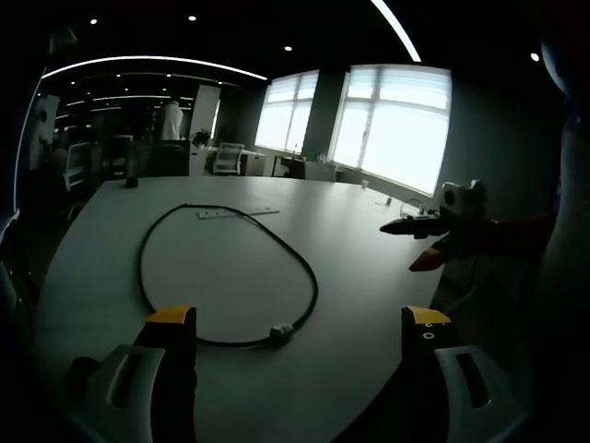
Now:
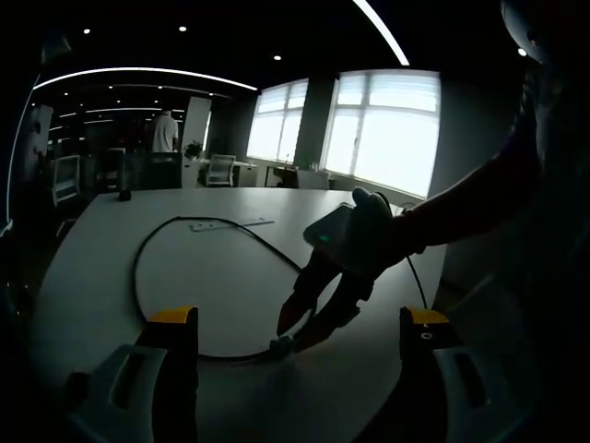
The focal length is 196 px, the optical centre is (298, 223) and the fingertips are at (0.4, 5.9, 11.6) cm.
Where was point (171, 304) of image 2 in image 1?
[176, 293]
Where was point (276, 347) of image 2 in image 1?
[275, 335]
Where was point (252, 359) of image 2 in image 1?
[252, 345]
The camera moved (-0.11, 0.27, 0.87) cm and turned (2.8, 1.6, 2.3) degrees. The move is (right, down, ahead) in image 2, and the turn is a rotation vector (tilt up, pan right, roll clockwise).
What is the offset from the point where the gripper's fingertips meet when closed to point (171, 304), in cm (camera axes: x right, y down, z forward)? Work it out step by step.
In image 1: (176, 293)
Lens distortion: too large to triangulate
Depth ≈ 24.3 cm
Right of the camera ≈ -20.0 cm
Down from the camera ≈ 12.8 cm
From the fingertips = (right, down, depth) − fingertips = (-20.0, 12.8, 24.3) − (0.4, 5.9, 11.6) = (-20.4, 6.9, 12.7) cm
If I closed now, would that point be between the fingertips? no
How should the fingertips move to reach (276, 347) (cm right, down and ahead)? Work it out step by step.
In image 1: (275, 335)
Lens distortion: too large to triangulate
Depth ≈ 20.8 cm
Right of the camera ≈ -2.8 cm
Down from the camera ≈ 15.5 cm
From the fingertips = (right, down, depth) − fingertips = (-2.8, 15.5, 20.8) − (0.4, 5.9, 11.6) = (-3.2, 9.6, 9.2) cm
If I closed now, would that point be between the fingertips? no
